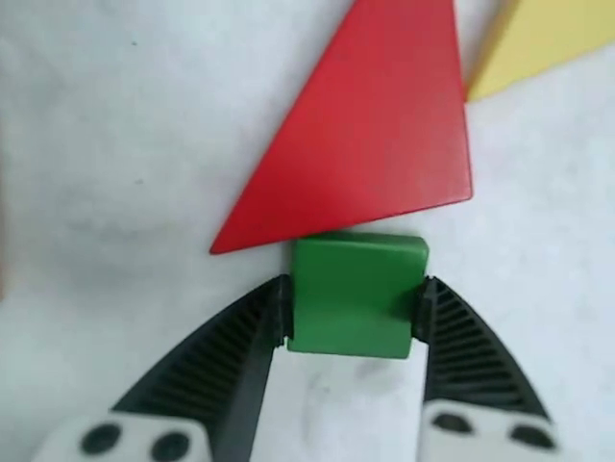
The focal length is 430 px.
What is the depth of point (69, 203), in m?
0.115
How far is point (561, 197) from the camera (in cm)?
11.4
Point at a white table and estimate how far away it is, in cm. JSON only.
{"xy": [97, 144], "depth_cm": 11.0}
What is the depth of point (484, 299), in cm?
12.5
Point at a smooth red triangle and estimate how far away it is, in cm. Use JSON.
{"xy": [375, 144], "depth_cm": 10.3}
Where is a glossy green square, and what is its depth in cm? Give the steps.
Location: (357, 290)
Edges: (292, 290), (413, 298)
Size in pixels = √((413 - 292)² + (298 - 290)²) = 121 px
Real size ≈ 3.3 cm
Depth = focal length · real size / size in pixels = 430 · 3.3 / 121 = 11.7 cm
